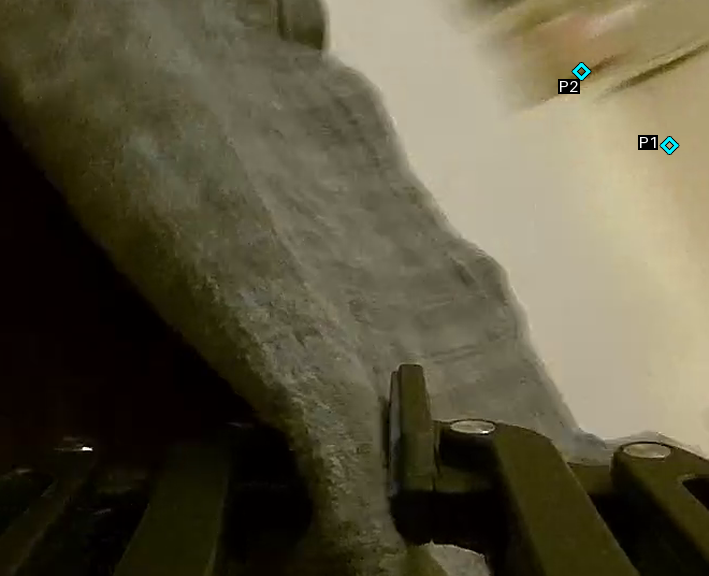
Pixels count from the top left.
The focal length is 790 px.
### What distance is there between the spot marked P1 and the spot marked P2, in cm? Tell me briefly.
approx 39 cm

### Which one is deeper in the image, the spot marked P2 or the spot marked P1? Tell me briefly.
Farther: the spot marked P2

